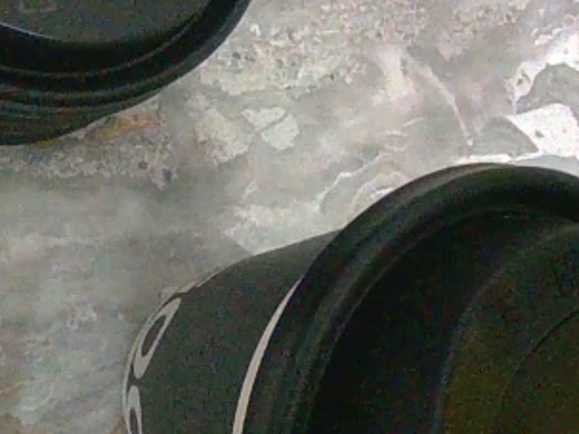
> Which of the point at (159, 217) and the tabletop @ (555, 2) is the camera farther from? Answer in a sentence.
The tabletop @ (555, 2) is farther.
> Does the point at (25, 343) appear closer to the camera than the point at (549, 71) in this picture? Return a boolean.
True
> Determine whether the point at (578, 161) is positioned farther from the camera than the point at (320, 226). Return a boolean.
True
